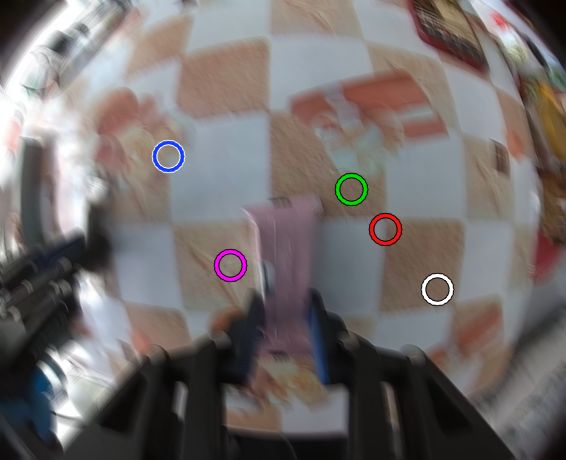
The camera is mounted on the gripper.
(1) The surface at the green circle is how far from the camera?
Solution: 237mm
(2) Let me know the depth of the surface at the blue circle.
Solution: 249mm
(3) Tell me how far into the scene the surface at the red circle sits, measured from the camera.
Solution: 239mm
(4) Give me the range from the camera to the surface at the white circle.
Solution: 243mm
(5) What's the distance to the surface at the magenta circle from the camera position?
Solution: 264mm
